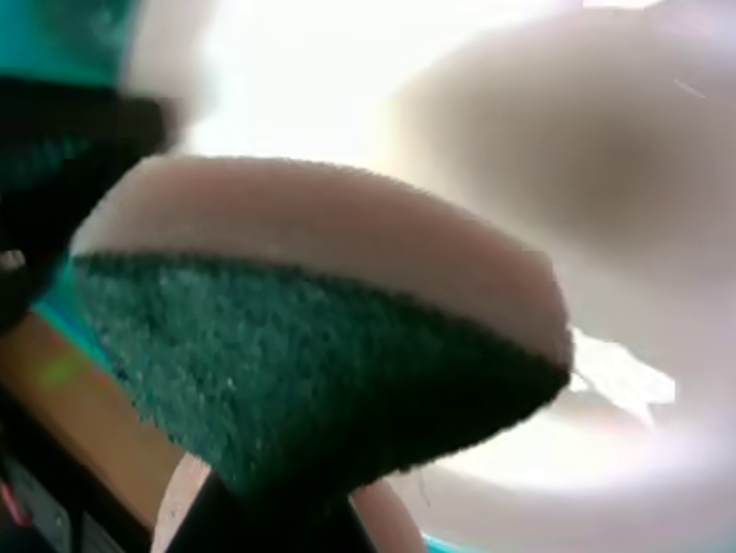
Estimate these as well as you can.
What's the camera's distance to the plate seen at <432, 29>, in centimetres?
14.7 cm
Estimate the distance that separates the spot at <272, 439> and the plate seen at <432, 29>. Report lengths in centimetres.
11.1 cm
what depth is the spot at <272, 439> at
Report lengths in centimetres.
7.0 cm
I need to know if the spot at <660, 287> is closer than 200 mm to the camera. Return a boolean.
true
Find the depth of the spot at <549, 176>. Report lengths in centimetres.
14.9 cm
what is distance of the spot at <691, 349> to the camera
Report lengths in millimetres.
152 mm
